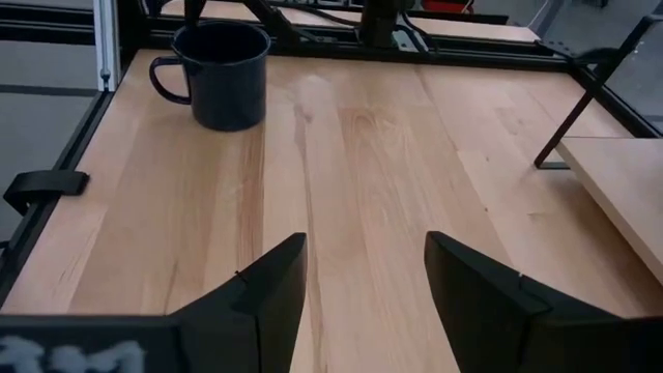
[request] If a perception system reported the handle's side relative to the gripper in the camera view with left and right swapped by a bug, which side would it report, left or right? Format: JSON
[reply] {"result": "right"}
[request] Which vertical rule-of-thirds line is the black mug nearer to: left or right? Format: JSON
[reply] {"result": "left"}
